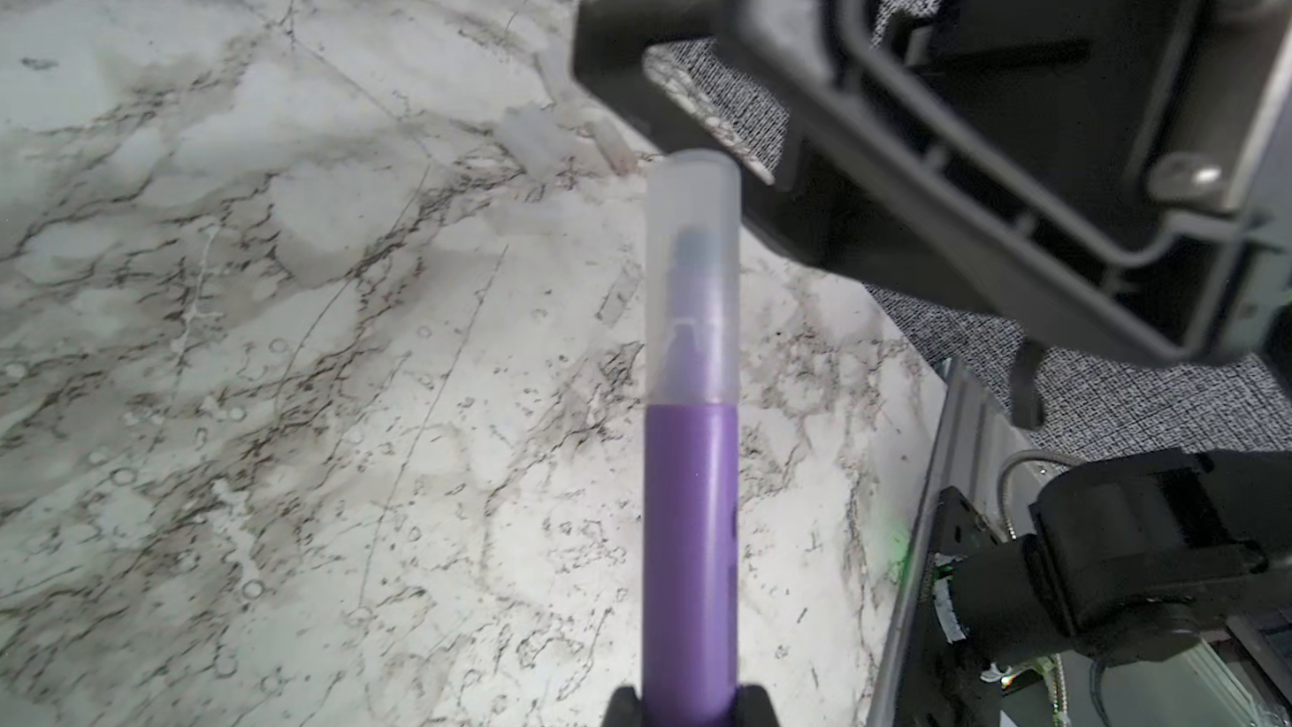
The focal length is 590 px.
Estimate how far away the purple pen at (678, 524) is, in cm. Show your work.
Real span ~ 1.3 cm
Edge pixels: (644, 524), (734, 525)
Span in pixels = sqrt((734 - 644)**2 + (525 - 524)**2) = 90 px
Distance = focal length * real span / span in pixels = 590 * 1.3 / 90 = 8.5 cm
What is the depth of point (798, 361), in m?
0.43
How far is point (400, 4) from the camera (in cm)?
35.0
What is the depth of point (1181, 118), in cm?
7.9
